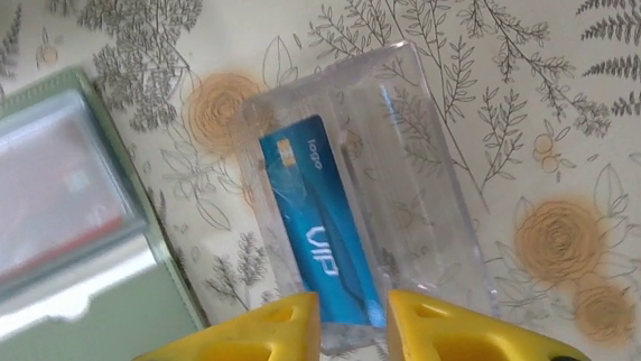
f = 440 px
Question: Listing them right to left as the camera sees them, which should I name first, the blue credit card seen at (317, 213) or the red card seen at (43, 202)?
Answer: The blue credit card

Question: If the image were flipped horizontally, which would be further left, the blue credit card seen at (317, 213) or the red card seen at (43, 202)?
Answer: The blue credit card

